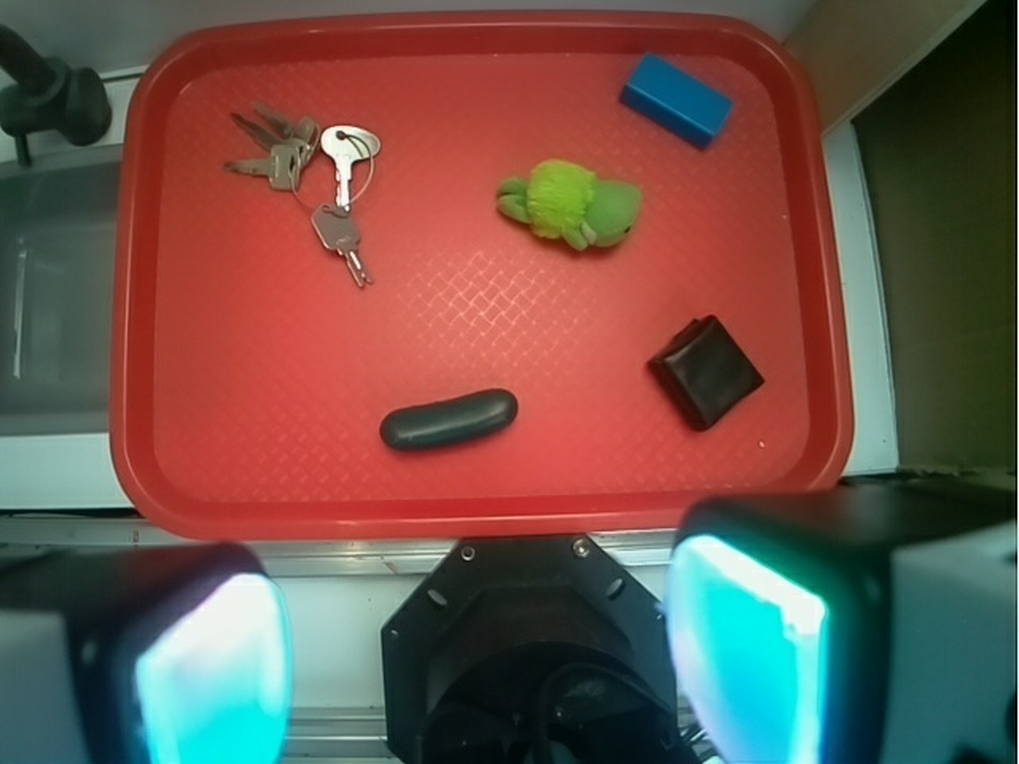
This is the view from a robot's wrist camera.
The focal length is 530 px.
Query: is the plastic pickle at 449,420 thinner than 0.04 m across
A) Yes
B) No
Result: A
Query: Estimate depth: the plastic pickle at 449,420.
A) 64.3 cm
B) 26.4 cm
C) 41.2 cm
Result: B
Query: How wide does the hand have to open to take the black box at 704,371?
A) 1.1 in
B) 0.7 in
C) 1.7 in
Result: C
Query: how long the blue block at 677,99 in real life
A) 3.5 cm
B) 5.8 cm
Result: B
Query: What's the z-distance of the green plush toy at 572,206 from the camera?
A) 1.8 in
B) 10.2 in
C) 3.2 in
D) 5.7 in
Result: B
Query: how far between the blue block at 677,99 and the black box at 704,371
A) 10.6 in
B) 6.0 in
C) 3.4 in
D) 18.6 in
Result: B
